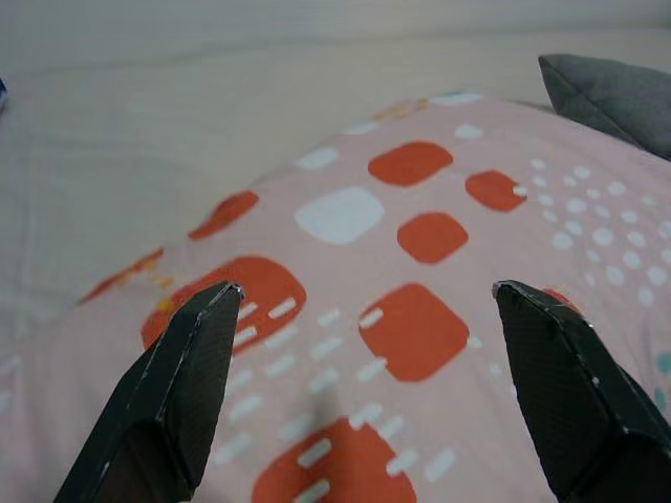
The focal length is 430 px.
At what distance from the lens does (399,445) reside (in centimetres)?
20.2

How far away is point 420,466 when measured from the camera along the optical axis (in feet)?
0.652

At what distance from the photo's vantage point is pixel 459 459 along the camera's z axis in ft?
0.667

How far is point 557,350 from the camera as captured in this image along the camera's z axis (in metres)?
0.080

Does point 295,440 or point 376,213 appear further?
point 376,213

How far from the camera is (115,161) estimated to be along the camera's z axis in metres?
0.563

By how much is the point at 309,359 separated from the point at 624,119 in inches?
19.74

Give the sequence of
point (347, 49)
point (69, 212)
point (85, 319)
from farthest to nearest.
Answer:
point (347, 49), point (69, 212), point (85, 319)

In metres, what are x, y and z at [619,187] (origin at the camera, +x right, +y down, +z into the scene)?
(0.219, -0.051, 0.332)

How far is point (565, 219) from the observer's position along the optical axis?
0.993ft

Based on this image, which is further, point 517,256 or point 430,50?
point 430,50

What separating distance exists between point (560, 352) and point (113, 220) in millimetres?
522

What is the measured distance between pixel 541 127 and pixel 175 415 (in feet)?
1.326

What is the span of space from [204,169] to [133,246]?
0.141 m

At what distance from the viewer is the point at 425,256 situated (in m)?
0.268

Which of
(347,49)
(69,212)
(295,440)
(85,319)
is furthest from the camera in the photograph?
(347,49)

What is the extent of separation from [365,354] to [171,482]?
159mm

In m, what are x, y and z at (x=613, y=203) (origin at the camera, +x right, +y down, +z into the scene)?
(0.207, -0.036, 0.319)

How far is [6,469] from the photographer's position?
0.211 m

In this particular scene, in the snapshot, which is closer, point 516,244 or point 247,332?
point 247,332

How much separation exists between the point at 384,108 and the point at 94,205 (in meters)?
0.442

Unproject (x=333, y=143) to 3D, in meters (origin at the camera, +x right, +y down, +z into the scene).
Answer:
(-0.006, -0.094, 0.365)

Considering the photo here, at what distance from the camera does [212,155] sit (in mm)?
571
